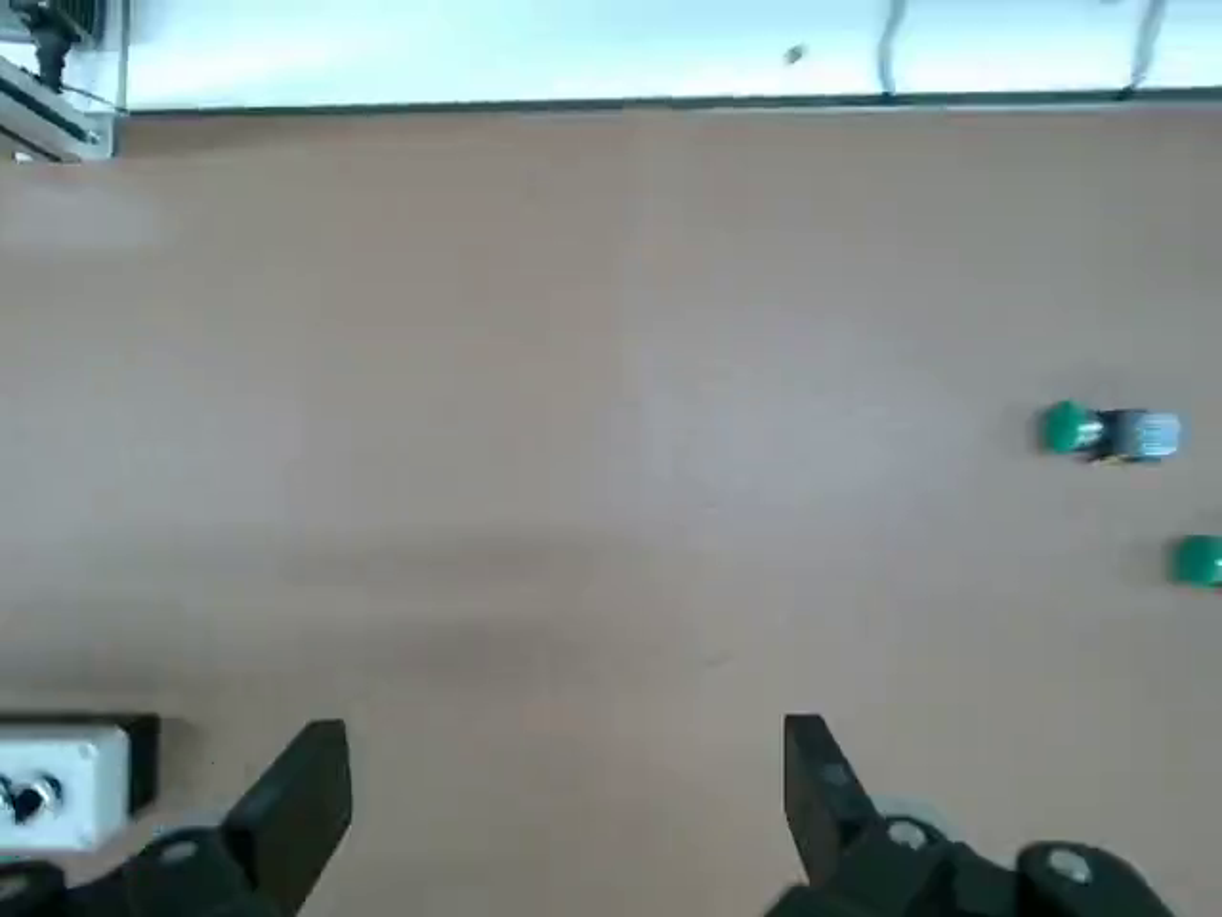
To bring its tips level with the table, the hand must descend 0.43m.
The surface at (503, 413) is 0.00m above the table.
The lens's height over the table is 0.59m.
